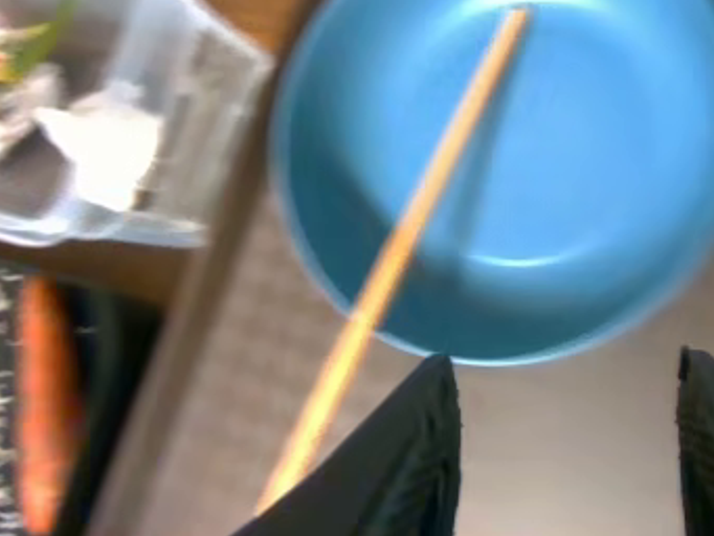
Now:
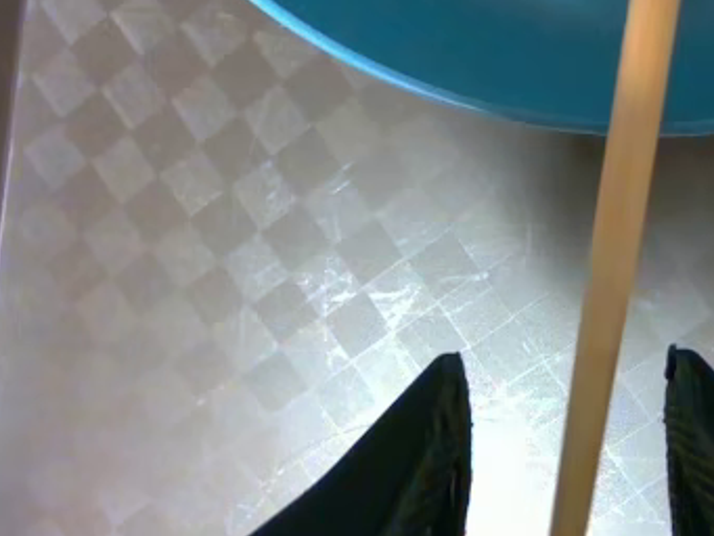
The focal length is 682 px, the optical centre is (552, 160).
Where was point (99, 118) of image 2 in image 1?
[258, 322]
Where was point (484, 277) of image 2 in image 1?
hidden
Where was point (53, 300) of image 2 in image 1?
[215, 412]
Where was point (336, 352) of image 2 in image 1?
hidden
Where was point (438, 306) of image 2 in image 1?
hidden
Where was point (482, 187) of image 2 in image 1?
hidden
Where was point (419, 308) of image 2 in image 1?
hidden
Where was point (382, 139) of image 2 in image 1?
[382, 350]
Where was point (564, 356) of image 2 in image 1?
hidden
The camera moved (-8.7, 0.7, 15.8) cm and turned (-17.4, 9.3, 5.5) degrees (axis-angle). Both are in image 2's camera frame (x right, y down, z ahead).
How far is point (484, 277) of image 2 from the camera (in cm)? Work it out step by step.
Same point in image 1: hidden, so can't triangulate
Depth ≈ 15.6 cm
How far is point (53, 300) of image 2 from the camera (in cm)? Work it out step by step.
Same point in image 1: (215, 412)
Lens distortion: too large to triangulate
Depth ≈ 16.4 cm
